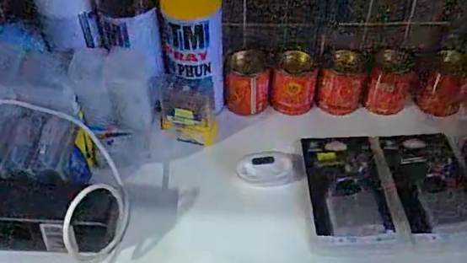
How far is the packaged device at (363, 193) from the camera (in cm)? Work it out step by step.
Edges: (301, 140), (411, 237)
Physical size ≈ 15.9 cm
Size in pixels = sqrt((411 - 301)^2 + (237 - 140)^2) = 147 px
Focal length ≈ 490 px
Distance from the camera = focal length * physical size / size in pixels = 490 * 15.9 / 147 = 53.0 cm
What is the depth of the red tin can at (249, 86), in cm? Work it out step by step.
Edges: (248, 48), (247, 115)
Physical size ≈ 8.4 cm
Size in pixels = sqrt((248 - 247)^2 + (115 - 48)^2) = 67 px
Distance from the camera = focal length * physical size / size in pixels = 490 * 8.4 / 67 = 61.4 cm
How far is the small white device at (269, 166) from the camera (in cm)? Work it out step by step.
Edges: (236, 171), (293, 167)
Physical size ≈ 6.4 cm
Size in pixels = sqrt((293 - 236)^2 + (171 - 167)^2) = 57 px
Distance from the camera = focal length * physical size / size in pixels = 490 * 6.4 / 57 = 55.0 cm
